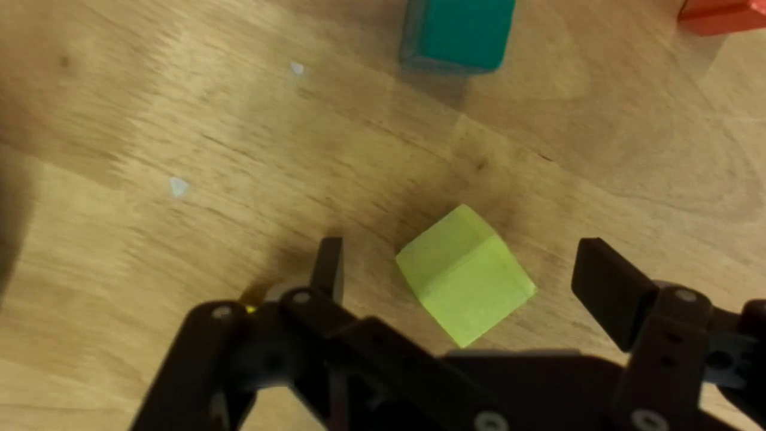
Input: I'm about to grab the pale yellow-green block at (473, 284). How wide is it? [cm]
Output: 3.4 cm
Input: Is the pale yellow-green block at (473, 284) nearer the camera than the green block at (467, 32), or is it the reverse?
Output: The green block
